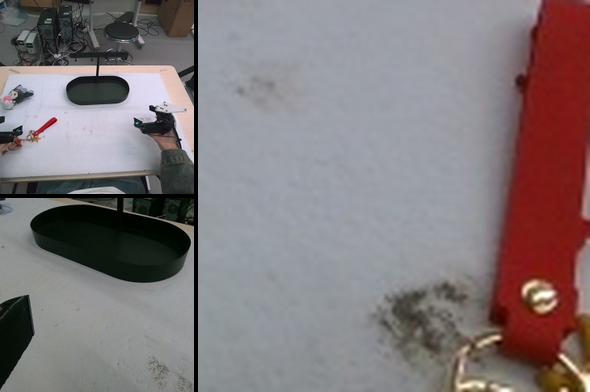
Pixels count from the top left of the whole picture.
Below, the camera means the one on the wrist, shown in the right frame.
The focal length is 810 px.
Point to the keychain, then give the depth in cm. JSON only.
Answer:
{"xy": [547, 296], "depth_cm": 18.4}

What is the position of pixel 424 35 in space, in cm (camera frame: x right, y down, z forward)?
(0.8, -4.6, 23.3)

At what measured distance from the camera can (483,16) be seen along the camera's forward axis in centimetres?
24.3

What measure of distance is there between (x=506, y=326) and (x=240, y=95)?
8.5 centimetres

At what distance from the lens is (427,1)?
24.2 cm

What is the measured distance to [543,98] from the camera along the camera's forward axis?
21.5 cm

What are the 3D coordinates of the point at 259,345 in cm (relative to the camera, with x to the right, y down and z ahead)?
(-2.8, 3.1, 16.8)

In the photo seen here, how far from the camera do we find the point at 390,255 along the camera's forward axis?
0.616ft

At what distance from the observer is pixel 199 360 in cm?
16.3

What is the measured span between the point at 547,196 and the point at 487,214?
1.4 centimetres

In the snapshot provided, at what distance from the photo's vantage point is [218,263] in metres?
0.176

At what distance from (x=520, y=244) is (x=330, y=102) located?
0.060 meters

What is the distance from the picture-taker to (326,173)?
0.197m

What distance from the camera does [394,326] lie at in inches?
7.00
